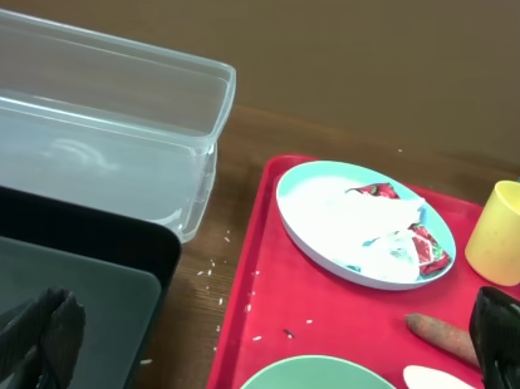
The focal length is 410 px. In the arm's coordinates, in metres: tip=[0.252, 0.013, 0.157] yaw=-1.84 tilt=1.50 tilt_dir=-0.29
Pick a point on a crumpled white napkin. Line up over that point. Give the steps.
Crumpled white napkin: at (373, 225)
Where the gripper would land: below the picture
Offset right in the picture ≈ 0.138 m
Offset up in the picture ≈ 0.255 m
Picture right, in the arm's axes = (cos(yaw), sin(yaw)) = (cos(-1.84), sin(-1.84)) = (-0.266, -0.964)
Picture up, in the arm's axes = (-sin(yaw), cos(yaw)) = (0.964, -0.266)
Move = offset right × picture right + offset up × picture up = 0.138 × (-0.266, -0.964) + 0.255 × (0.964, -0.266) = (0.209, -0.201) m
New position = tip + move = (0.252, 0.013) + (0.209, -0.201) = (0.461, -0.188) m
Length of the move = √(0.209² + (-0.201)²) = 0.290 m
Lined up to begin with (within 0.02 m)? 0.290 ≥ 0.02, so no
